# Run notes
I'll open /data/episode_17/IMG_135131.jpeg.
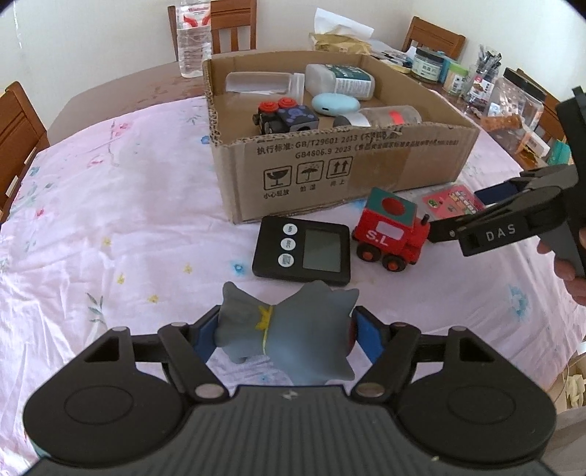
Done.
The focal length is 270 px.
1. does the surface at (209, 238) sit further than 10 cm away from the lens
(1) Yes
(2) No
1
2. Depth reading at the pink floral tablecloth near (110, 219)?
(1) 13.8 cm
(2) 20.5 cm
2
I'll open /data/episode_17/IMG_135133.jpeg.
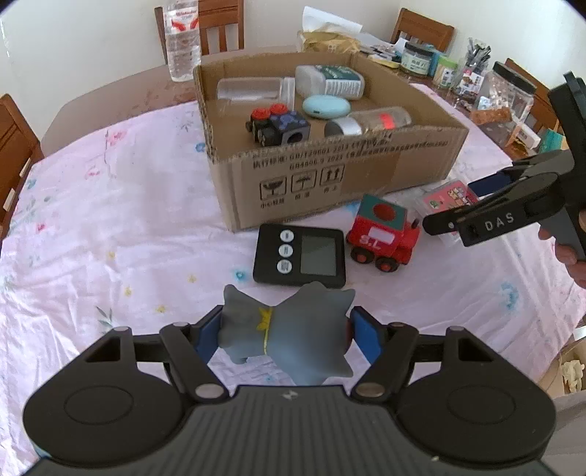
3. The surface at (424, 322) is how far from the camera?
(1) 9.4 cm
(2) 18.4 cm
2
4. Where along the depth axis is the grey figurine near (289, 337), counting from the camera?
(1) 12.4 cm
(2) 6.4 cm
1
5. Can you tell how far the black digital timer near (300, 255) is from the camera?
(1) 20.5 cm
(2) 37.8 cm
1
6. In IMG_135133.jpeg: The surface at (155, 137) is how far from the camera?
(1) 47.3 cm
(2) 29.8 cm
2
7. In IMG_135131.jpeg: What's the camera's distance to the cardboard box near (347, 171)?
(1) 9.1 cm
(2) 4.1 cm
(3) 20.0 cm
3
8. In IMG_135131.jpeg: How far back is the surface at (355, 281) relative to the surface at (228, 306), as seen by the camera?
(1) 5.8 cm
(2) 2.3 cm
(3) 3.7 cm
1
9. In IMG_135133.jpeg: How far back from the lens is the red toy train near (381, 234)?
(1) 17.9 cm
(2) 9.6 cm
1
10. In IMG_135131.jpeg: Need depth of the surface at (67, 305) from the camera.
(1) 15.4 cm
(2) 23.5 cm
1
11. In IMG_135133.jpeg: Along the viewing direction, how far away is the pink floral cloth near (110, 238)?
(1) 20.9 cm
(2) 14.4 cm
1
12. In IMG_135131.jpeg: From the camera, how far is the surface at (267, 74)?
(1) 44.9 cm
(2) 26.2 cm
2
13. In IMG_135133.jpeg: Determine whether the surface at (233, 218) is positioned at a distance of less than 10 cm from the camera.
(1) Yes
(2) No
2
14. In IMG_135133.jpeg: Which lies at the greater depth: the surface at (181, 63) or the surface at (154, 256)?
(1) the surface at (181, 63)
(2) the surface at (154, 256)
1
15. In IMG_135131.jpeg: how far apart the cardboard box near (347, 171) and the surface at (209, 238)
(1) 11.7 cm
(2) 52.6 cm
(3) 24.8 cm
1
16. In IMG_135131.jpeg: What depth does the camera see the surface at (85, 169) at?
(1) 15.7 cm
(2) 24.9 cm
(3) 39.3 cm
2
